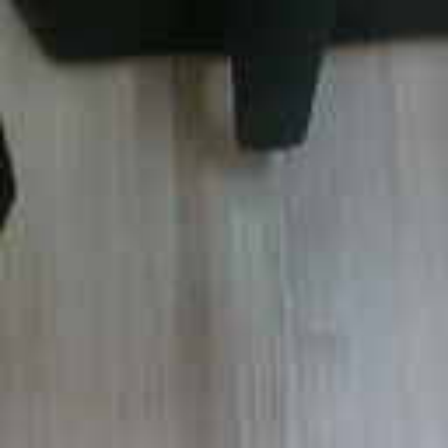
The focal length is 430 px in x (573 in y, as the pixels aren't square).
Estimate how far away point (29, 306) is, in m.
0.252
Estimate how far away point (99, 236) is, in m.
0.254
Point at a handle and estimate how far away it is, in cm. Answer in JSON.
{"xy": [278, 47], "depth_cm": 15.3}
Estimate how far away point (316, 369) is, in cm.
23.9
